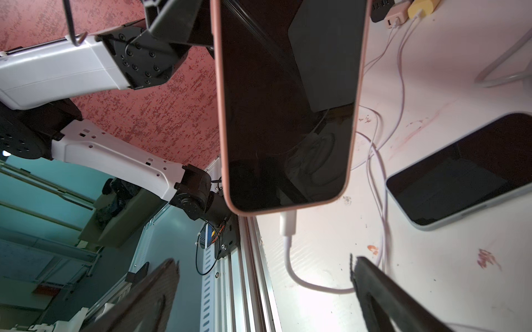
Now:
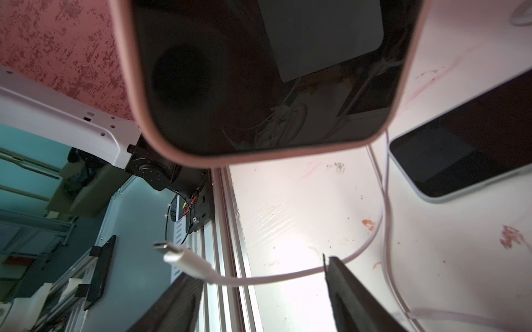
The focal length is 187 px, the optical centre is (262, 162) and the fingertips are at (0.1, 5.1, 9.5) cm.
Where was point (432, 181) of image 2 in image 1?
[421, 212]
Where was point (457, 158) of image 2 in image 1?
[439, 193]
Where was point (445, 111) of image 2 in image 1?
[430, 153]
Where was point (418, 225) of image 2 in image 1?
[413, 249]
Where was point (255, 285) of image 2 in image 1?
[277, 307]
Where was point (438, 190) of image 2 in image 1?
[426, 219]
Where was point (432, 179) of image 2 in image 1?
[420, 211]
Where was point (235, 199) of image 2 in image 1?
[258, 227]
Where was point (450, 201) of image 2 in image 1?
[437, 229]
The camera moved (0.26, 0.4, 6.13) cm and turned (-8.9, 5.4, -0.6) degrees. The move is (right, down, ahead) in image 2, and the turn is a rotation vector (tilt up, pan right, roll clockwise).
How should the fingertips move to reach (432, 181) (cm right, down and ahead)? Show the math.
Same point in image 1: (421, 212)
Lens distortion: small
Corrected for the turn = (421, 212) rotated by (8.9, -5.4, 0.6) degrees = (389, 181)
Parallax in x = 389 − 432 = -43 px
Pixels from centre = 389 − 262 = 127 px
Depth = (focal length × move right − pixels from centre × move ahead) ÷ parallax = (187 × 0.26 − 127 × 6.13) ÷ (-43) = (48.62 − 778.51) ÷ (-43) = -729.89 ÷ (-43) = 17.0 cm
Right of the camera ≈ 15.6 cm
Down from the camera ≈ 1.6 cm
Offset = (right, down, depth) − fingertips = (15.6, 1.6, 17.0) − (0.1, 5.1, 9.5) = (15.5, -3.5, 7.5) cm
Would the fingertips close on that exact spot? no
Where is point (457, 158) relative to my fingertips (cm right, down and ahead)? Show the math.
Same point in image 1: (439, 193)
Lens distortion: small
Corrected for the turn = (439, 193) rotated by (8.9, -5.4, 0.6) degrees = (406, 164)
Parallax in x = 406 − 457 = -51 px
Pixels from centre = 406 − 262 = 144 px
Depth = (focal length × move right − pixels from centre × move ahead) ÷ parallax = (187 × 0.26 − 144 × 6.13) ÷ (-51) = (48.62 − 882.72) ÷ (-51) = -834.1 ÷ (-51) = 16.4 cm
Right of the camera = (x − centre x) × depth ÷ focal length = (457 − 262) × 16.4 ÷ 187 = 17.1 cm
Down from the camera = (y − centre y) × depth ÷ focal length = (158 − 162) × 16.4 ÷ 187 = -0.4 cm
Offset = (right, down, depth) − fingertips = (17.1, -0.4, 16.4) − (0.1, 5.1, 9.5) = (17.0, -5.5, 6.9) cm
Would the fingertips close on that exact spot? no
